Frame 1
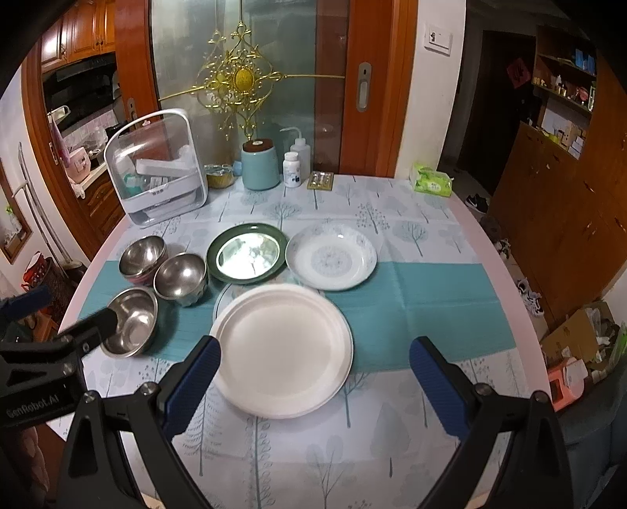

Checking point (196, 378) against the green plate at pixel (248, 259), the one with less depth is point (196, 378).
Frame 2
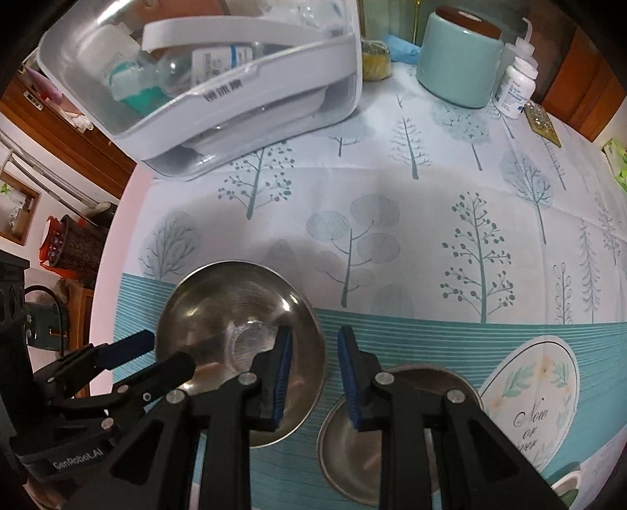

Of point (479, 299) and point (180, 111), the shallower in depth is point (180, 111).
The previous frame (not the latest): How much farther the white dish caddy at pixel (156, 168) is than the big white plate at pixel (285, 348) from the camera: 4.0 in.
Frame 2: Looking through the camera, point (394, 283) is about 7.4 in away.
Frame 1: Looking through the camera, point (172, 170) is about 19.5 in away.
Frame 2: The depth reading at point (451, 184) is 7.8 in.
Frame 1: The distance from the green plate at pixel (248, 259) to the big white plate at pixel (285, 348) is 8.2 in.
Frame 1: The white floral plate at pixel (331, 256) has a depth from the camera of 19.2 in.
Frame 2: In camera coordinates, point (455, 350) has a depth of 6.6 in.
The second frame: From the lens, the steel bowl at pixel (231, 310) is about 6.6 in away.
